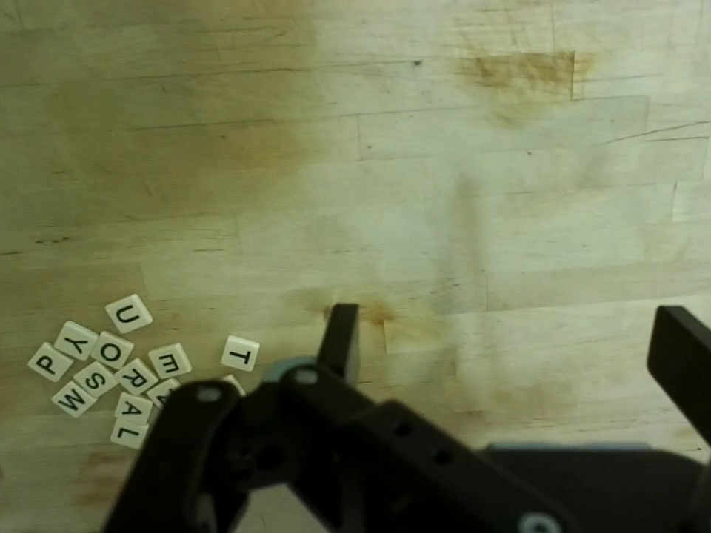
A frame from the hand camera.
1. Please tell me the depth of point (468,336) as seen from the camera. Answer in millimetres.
Close to 319 millimetres.
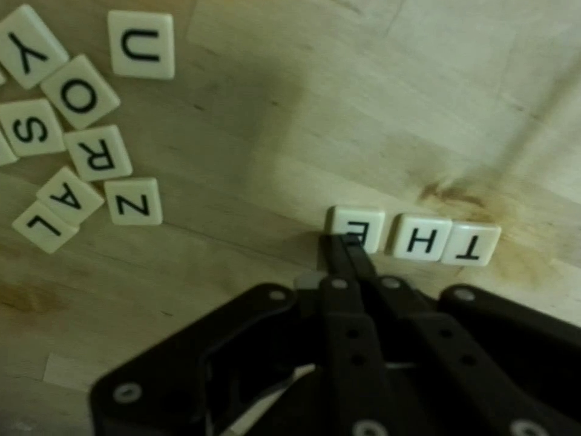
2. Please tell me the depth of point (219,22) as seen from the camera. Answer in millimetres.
Close to 132 millimetres.
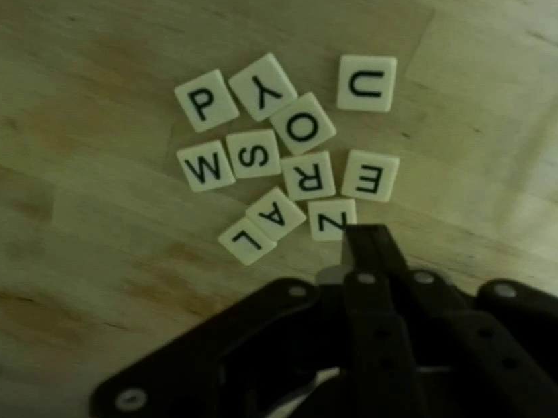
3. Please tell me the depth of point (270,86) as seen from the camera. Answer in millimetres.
Close to 173 millimetres.
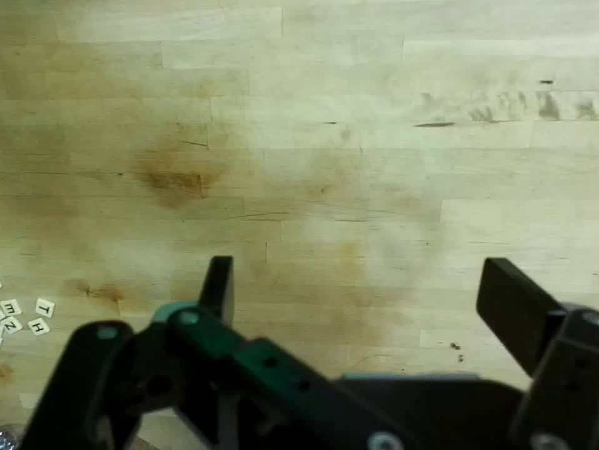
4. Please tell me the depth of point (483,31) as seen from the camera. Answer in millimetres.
Close to 365 millimetres.
